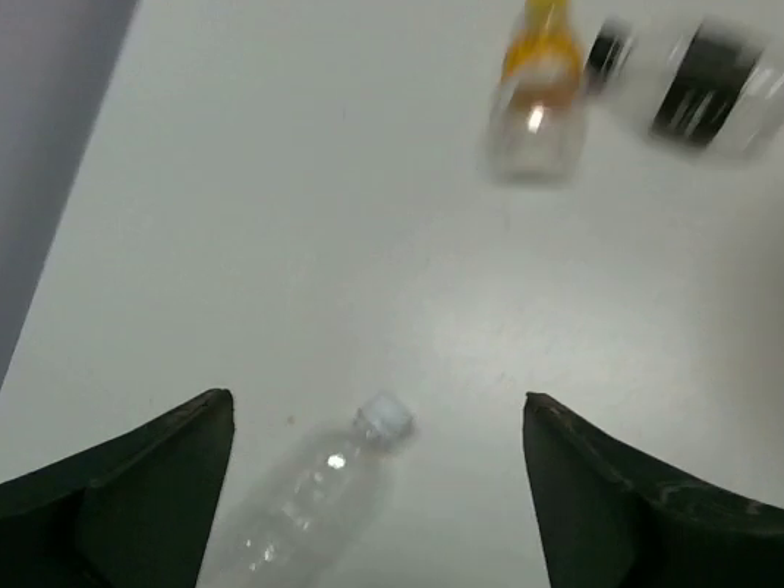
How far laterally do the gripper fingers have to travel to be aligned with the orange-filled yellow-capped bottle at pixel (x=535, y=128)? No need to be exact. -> right: 106 mm
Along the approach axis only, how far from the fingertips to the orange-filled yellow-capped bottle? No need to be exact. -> 307 mm
